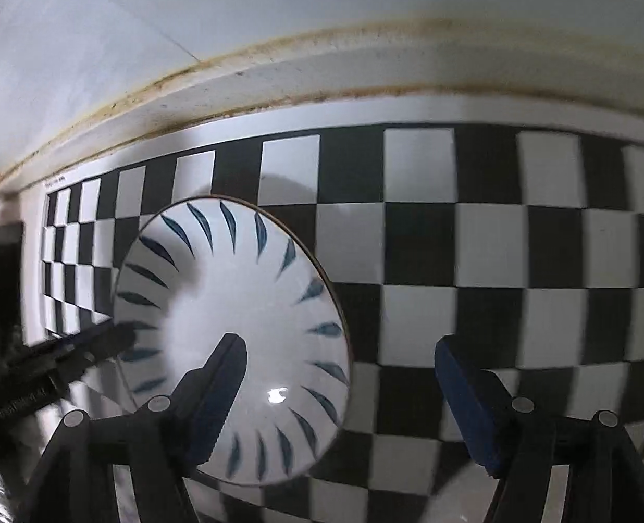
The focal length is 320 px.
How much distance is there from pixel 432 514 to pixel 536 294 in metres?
0.14

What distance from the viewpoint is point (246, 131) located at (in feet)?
0.57

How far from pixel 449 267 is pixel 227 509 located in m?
0.23

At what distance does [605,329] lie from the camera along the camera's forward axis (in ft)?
0.36

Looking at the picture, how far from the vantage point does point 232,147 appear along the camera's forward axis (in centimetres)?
17.8

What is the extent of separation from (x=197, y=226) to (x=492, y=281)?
0.16 meters

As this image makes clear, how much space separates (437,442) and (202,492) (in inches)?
7.29

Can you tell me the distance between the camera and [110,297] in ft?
0.71

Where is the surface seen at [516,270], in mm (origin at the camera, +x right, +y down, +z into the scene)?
(90, 5, 129)

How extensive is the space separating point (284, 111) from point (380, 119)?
5.5 cm

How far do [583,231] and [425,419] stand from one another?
0.12m

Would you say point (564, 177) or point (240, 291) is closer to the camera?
point (564, 177)

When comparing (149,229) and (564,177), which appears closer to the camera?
(564,177)

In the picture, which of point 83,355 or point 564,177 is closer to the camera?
point 564,177

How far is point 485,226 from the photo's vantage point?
0.13 metres

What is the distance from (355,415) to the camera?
0.505 ft

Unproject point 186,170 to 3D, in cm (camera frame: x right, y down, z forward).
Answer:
(-8.9, -5.9, 19.0)

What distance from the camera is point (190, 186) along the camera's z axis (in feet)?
0.62

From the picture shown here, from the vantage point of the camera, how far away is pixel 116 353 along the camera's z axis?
0.658ft

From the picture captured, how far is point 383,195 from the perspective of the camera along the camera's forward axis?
0.15 m

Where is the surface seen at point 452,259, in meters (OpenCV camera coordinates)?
(0.060, -0.001, 0.139)
